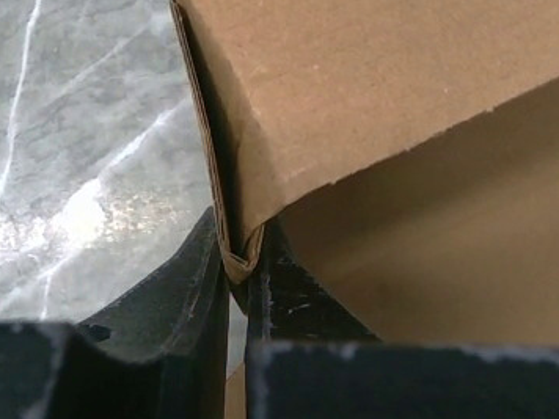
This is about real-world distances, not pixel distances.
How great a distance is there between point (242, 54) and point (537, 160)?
0.427 feet

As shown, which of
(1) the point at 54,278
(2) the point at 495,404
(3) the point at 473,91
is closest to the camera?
(2) the point at 495,404

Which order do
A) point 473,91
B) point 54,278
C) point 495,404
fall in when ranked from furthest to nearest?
point 54,278 → point 473,91 → point 495,404

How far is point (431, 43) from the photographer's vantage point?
0.11 m

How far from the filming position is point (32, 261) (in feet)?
0.63

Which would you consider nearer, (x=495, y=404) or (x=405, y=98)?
(x=495, y=404)

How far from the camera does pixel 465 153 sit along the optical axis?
203mm

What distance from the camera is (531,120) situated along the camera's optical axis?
8.10 inches

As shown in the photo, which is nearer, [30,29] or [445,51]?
[445,51]

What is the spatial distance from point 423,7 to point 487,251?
0.350 feet

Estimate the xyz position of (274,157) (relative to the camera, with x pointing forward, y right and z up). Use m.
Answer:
(0.106, -0.001, 0.009)

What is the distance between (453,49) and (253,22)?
3.8 cm

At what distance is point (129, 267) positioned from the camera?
194 millimetres

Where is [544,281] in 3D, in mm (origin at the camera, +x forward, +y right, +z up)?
(200, 85, -23)

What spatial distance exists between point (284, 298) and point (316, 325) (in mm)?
11

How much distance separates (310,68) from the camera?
0.11m

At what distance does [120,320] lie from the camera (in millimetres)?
82

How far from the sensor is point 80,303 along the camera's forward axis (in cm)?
19.2

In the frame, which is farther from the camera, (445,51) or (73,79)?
(73,79)

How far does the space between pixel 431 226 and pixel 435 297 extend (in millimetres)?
22

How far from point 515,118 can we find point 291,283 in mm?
140

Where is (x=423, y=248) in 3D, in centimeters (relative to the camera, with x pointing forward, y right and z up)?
(19.8, 4.6, -1.2)

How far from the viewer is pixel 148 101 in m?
0.20
